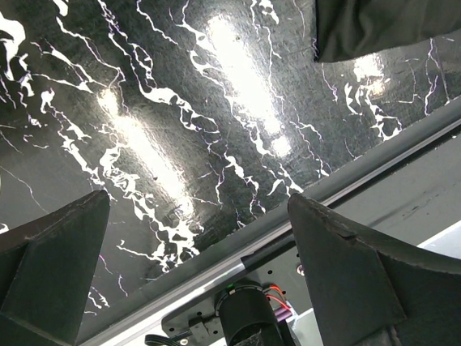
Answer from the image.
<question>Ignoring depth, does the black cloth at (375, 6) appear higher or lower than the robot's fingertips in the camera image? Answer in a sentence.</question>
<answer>The black cloth at (375, 6) is higher in the camera image.</answer>
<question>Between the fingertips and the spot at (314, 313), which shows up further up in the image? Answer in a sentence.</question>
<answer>In the image, the fingertips appear further up.</answer>
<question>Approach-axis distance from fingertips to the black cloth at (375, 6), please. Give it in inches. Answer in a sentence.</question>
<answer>The forward offset of the black cloth at (375, 6) from the gripper's fingertips along the gripper's pointing direction is 8.5 inches.</answer>
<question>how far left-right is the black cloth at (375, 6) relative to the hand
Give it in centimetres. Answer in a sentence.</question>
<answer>Relative to the jaws, the side-to-side position of the black cloth at (375, 6) is 16.1 centimetres to the right.</answer>
